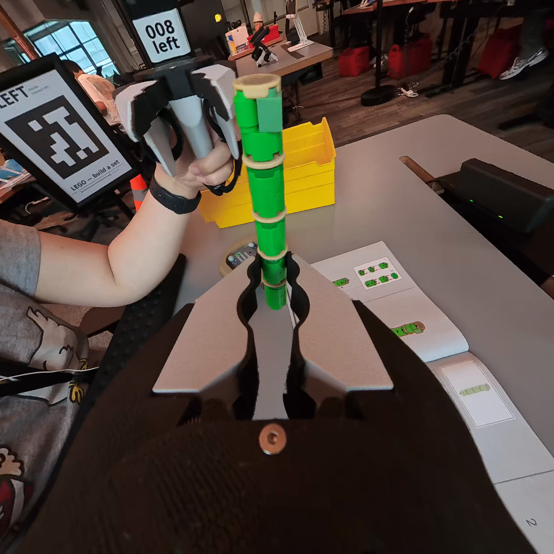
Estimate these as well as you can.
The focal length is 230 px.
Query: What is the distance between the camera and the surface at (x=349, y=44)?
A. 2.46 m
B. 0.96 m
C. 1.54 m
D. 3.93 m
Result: D.
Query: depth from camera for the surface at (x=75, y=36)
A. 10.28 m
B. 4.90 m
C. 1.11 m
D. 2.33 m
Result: B.
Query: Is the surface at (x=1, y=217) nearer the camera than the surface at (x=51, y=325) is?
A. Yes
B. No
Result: B.
